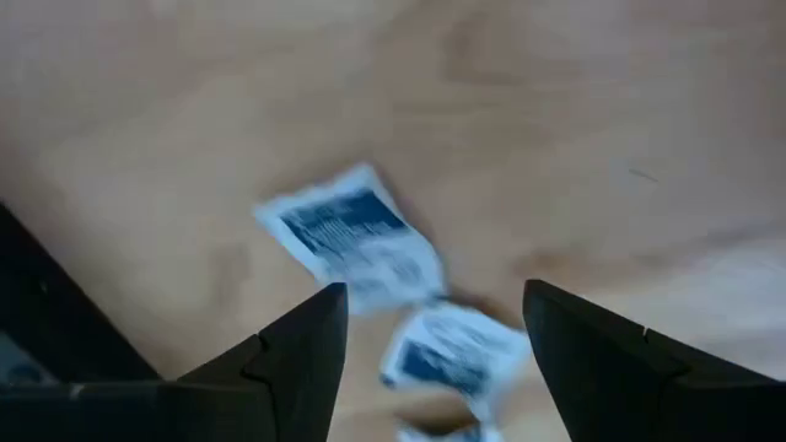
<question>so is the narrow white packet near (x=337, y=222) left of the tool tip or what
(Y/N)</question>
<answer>Y.</answer>
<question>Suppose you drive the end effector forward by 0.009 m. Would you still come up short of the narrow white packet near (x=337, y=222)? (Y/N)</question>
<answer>Y.</answer>
